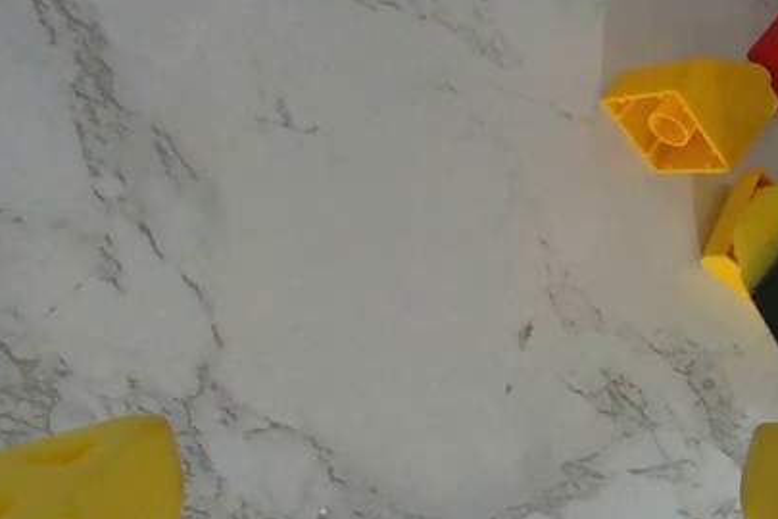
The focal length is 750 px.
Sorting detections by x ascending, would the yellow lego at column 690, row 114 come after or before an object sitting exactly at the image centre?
After
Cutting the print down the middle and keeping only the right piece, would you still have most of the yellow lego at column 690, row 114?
Yes
